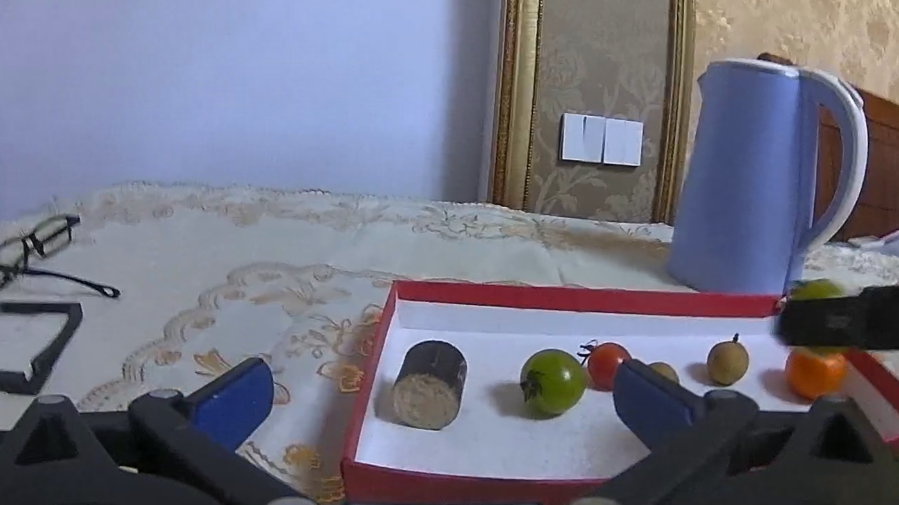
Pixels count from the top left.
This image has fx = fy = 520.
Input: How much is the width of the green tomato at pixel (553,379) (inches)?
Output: 1.4 in
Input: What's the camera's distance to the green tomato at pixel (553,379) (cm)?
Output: 25.3 cm
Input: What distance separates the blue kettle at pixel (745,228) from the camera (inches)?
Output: 16.8 in
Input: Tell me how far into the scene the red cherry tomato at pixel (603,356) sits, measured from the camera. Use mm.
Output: 288 mm
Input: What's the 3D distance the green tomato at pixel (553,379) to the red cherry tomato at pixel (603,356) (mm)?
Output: 52 mm
